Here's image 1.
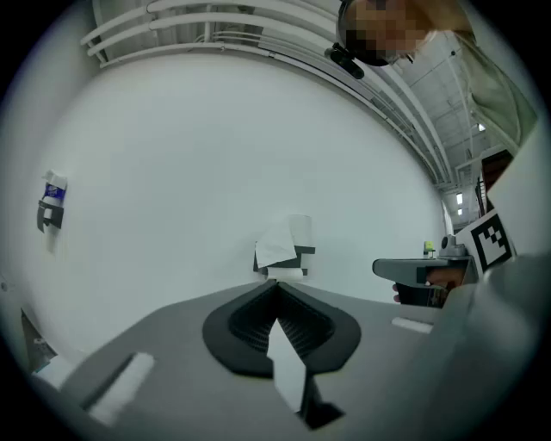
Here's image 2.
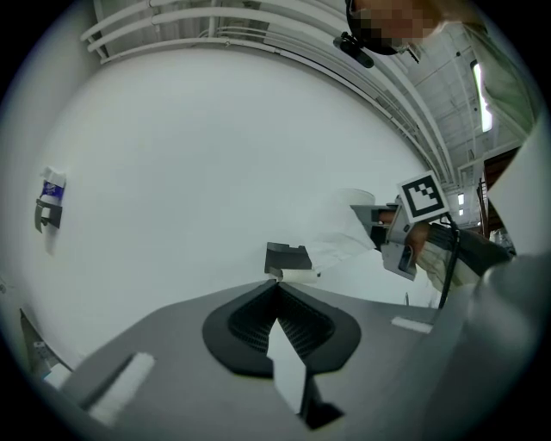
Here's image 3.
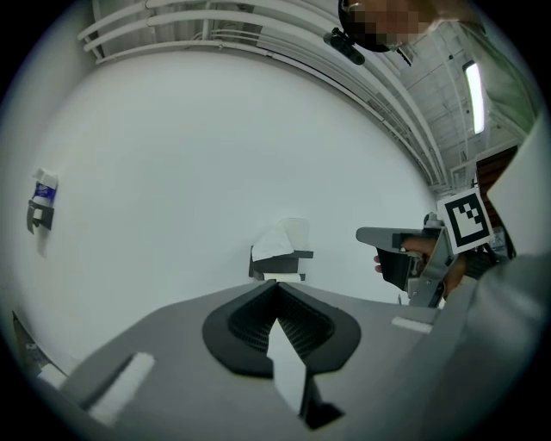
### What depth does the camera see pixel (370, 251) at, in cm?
58.4 cm

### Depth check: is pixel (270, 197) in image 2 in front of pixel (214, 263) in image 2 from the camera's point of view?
No

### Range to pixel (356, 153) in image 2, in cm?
62.3 cm

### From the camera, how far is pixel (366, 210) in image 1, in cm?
60.6 cm

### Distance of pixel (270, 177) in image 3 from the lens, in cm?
46.3 cm

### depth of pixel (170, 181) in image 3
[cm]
33.1 cm

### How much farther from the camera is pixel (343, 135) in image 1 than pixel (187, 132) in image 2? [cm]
32.5 cm

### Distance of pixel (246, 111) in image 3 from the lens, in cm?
49.8 cm

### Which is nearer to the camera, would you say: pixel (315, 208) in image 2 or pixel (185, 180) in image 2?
Pixel (185, 180) in image 2

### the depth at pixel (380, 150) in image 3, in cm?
91.0 cm

